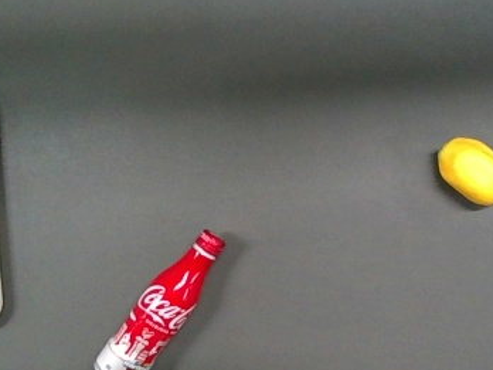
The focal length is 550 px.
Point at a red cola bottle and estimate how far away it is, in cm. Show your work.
Location: (162, 314)
Edge pixels: (142, 295), (183, 325)
Span in pixels = sqrt((183 - 142)**2 + (325 - 295)**2) = 51 px
True span ~ 5.2 cm
Depth = focal length * true span / span in pixels = 550 * 5.2 / 51 = 56.1 cm
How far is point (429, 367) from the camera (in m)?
0.614
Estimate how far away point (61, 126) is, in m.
0.590
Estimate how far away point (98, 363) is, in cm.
58.1
